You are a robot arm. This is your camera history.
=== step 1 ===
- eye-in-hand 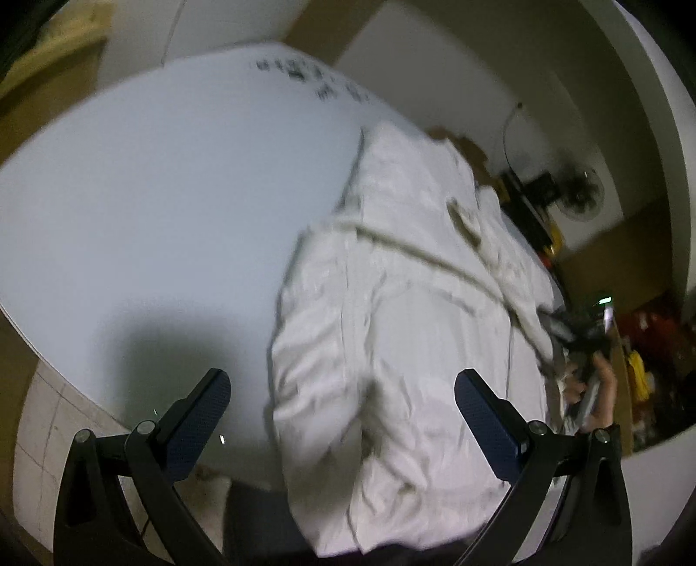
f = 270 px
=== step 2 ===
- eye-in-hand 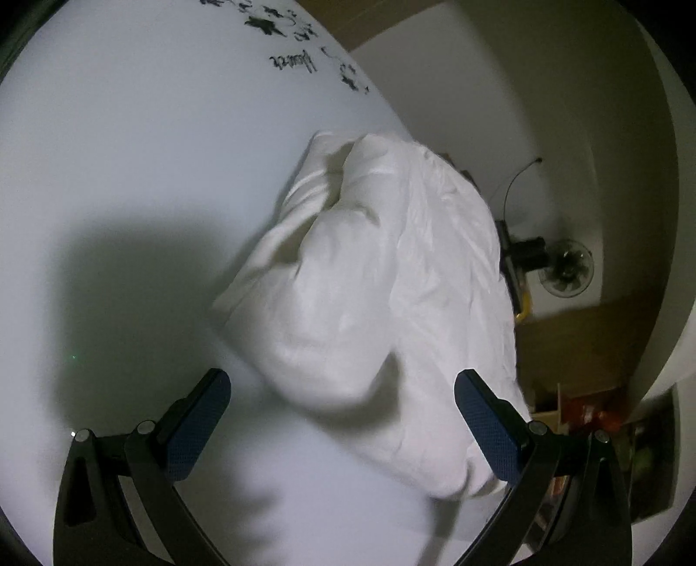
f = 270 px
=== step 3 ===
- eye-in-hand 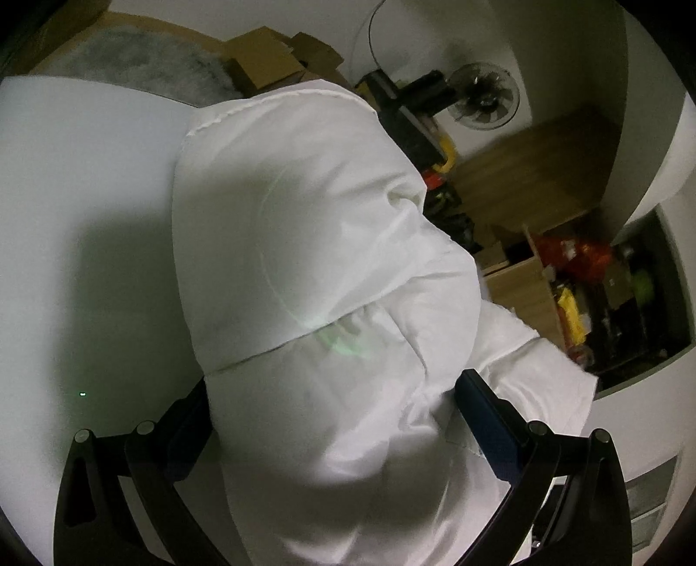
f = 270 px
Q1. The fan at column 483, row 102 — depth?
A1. 100.6 centimetres

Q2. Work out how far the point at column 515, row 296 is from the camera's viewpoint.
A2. 135.2 centimetres

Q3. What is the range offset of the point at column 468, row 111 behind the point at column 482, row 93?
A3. 14.8 centimetres

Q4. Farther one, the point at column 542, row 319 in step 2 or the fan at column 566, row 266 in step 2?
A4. the point at column 542, row 319 in step 2

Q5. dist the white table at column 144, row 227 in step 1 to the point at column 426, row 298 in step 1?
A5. 23.6 centimetres

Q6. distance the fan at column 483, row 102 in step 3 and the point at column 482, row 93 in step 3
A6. 5.6 centimetres

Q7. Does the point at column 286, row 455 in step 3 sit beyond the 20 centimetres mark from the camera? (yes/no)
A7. no

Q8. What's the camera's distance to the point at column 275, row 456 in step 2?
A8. 11.3 centimetres

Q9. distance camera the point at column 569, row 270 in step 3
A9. 124.6 centimetres

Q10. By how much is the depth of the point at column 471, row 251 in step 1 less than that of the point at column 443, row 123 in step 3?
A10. 126.7 centimetres

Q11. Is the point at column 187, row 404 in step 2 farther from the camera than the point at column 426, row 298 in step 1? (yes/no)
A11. no

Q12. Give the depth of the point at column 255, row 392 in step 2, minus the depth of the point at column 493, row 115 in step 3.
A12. -93.7 centimetres

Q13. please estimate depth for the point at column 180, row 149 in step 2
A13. 9.6 centimetres

